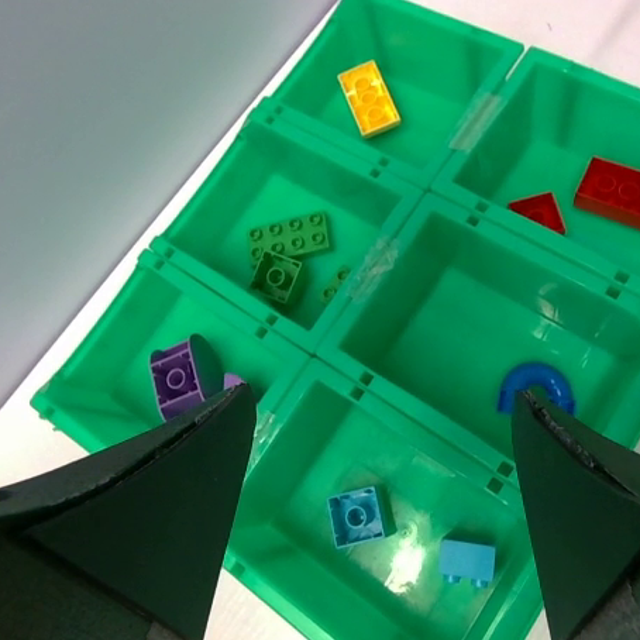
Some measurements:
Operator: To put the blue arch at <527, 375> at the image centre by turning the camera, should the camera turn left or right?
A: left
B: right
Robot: B
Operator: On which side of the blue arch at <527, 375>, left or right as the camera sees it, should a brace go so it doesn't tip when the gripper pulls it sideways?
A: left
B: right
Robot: A
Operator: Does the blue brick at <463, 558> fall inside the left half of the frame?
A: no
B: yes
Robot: A
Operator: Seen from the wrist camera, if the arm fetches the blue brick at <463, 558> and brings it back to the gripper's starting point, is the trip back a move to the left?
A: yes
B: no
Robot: A
